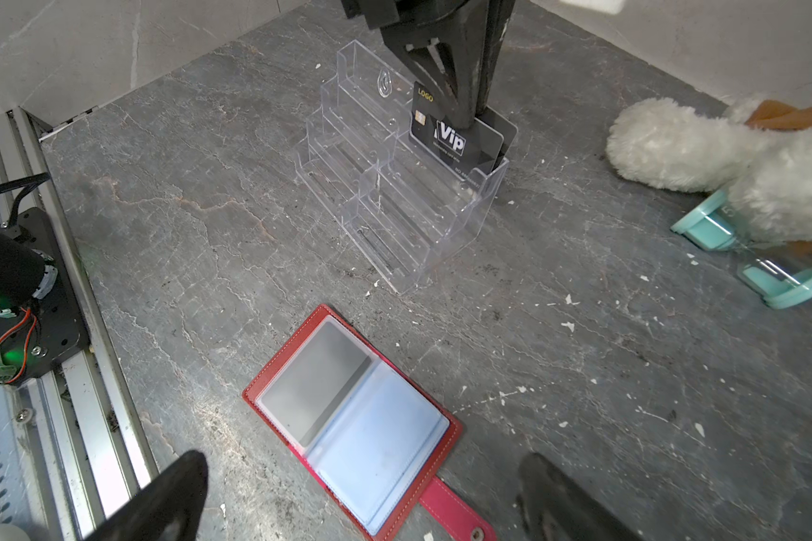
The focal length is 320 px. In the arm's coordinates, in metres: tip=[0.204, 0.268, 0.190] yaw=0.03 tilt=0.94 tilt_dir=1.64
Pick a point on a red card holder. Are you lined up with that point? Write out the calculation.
Red card holder: at (451, 512)
Going straight down, the gripper lands at: (374, 460)
Error right in the image ≈ 0.055 m
Error up in the image ≈ -0.032 m
Image right, in the arm's axes = (cos(yaw), sin(yaw)) = (cos(0.03), sin(0.03)) = (1.000, 0.030)
Image up, in the arm's axes = (-sin(yaw), cos(yaw)) = (-0.030, 1.000)
Move = error right × image right + error up × image up = 0.055 × (1.000, 0.030) + (-0.032) × (-0.030, 1.000) = (0.056, -0.030) m
Target = tip + move = (0.204, 0.268) + (0.056, -0.030) = (0.260, 0.238) m
Length of the move = √(0.056² + (-0.030)²) = 0.064 m
Lined up (within 0.02 m)? 0.064 ≥ 0.02, so no
